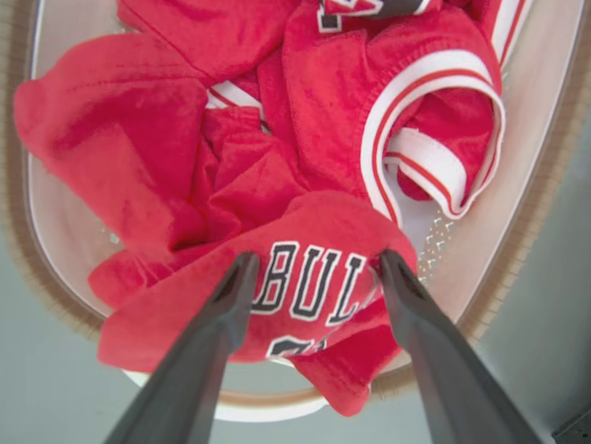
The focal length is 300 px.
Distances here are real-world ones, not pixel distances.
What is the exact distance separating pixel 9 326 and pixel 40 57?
33.3 cm

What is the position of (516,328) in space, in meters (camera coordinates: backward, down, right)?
(-0.232, 0.089, 0.184)

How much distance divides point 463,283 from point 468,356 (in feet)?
0.307

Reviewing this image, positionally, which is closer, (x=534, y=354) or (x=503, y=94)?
(x=503, y=94)

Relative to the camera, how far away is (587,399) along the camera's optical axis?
0.784ft

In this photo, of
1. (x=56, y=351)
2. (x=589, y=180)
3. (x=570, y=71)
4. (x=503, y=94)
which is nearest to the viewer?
(x=570, y=71)

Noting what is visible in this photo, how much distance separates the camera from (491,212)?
5.45 inches

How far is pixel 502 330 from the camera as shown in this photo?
0.767 ft

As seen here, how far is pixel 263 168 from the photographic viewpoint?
0.493 feet

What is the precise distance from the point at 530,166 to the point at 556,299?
16.9 cm

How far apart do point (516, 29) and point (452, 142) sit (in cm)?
6.7

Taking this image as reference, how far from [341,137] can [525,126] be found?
0.085 metres

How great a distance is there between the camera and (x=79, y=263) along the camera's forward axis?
0.159m

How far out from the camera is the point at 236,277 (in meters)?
0.092

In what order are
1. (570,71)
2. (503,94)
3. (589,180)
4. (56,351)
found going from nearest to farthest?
(570,71) → (503,94) → (589,180) → (56,351)

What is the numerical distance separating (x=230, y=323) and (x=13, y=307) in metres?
0.383

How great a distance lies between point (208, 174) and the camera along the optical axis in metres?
0.158

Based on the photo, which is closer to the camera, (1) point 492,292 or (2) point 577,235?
(1) point 492,292

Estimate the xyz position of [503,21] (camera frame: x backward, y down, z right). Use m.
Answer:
(-0.137, -0.096, 0.099)

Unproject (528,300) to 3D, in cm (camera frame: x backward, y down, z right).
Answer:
(-22.6, 6.3, 18.8)

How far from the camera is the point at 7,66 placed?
0.129 m

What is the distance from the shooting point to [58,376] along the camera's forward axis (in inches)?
13.08

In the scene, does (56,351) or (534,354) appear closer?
(534,354)
